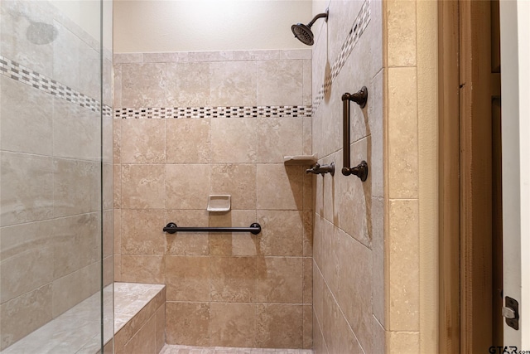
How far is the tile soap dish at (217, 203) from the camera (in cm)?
200.2
